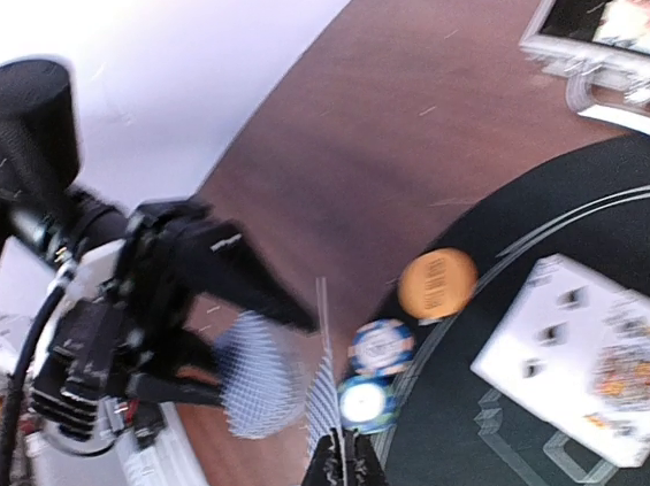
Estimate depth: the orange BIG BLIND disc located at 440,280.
approx. 261 millimetres

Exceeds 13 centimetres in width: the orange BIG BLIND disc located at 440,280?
no

